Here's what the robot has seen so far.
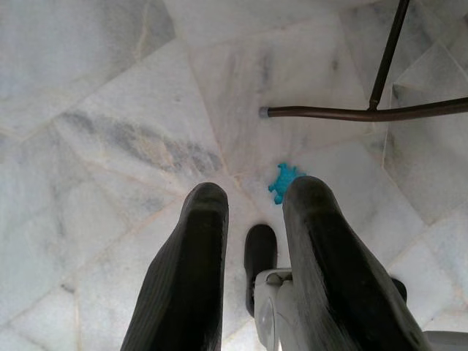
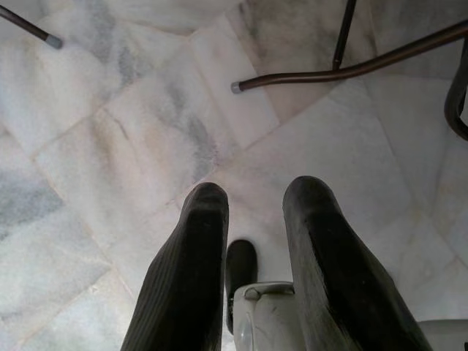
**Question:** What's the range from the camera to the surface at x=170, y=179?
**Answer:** 67.9 centimeters

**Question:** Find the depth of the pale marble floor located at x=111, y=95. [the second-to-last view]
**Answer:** 68.0 centimeters

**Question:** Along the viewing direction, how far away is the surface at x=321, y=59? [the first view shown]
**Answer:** 69.9 centimeters

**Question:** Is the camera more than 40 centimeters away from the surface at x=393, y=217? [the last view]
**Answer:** yes

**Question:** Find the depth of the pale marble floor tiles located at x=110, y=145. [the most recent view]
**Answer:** 68.4 centimeters

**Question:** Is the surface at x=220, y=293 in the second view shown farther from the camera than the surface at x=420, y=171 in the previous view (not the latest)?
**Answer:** no

